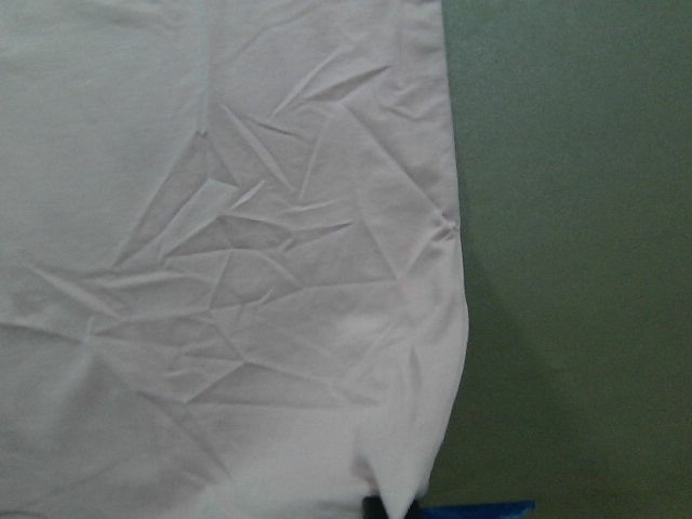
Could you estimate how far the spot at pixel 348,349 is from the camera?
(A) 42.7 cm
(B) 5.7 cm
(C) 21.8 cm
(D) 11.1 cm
C
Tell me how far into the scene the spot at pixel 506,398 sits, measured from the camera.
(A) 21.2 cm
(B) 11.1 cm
A
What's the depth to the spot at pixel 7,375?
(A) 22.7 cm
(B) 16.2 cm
A
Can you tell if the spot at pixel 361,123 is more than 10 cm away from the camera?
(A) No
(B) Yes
B
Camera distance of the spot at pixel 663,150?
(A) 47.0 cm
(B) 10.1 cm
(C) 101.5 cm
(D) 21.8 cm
D
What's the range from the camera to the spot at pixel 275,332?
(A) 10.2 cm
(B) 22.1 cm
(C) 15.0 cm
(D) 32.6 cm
B
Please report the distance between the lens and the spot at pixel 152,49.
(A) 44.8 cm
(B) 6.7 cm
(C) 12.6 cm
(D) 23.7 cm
D
